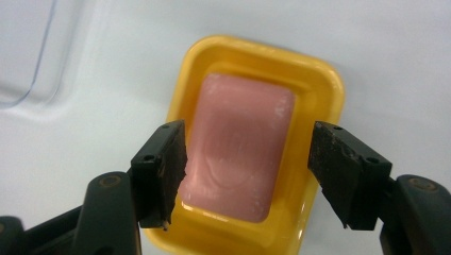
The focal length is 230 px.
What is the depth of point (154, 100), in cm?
17.0
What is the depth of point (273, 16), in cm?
16.1
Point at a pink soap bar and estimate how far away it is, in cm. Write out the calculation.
Pixel: (245, 105)
Edge pixels: (219, 213), (251, 79)
Apparent size = sqrt((251 - 219)^2 + (213 - 79)^2) = 138 px
True size ≈ 7.5 cm
Depth = focal length * true size / apparent size = 230 * 7.5 / 138 = 12.5 cm
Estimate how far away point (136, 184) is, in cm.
6.9
